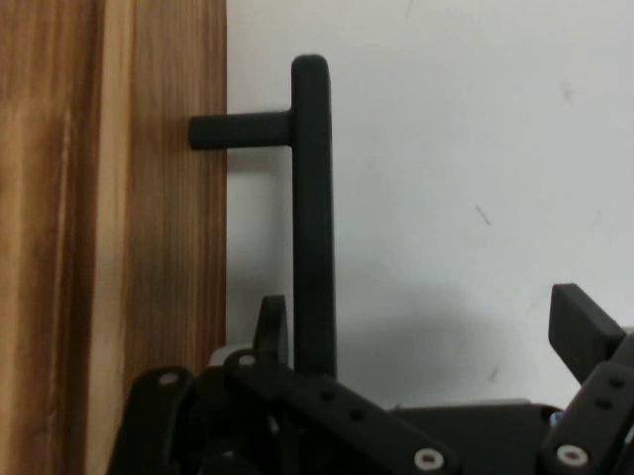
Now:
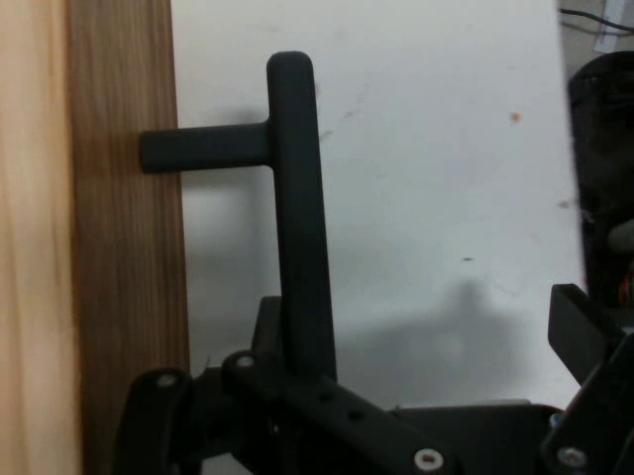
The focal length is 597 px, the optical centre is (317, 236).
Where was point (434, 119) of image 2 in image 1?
out of view
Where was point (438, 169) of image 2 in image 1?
out of view
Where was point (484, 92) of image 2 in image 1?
out of view
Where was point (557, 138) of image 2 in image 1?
out of view
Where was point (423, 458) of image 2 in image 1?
on the gripper
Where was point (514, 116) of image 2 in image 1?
out of view
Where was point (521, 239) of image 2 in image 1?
out of view
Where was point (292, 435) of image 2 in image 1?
on the gripper
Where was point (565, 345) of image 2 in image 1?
on the gripper
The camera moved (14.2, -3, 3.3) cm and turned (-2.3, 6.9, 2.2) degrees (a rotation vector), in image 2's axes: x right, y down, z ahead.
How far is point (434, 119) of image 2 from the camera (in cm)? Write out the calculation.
In image 1: out of view, so can't triangulate
Estimated depth ~ 24.5 cm
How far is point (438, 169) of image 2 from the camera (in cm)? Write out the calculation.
In image 1: out of view, so can't triangulate
Estimated depth ~ 24.2 cm
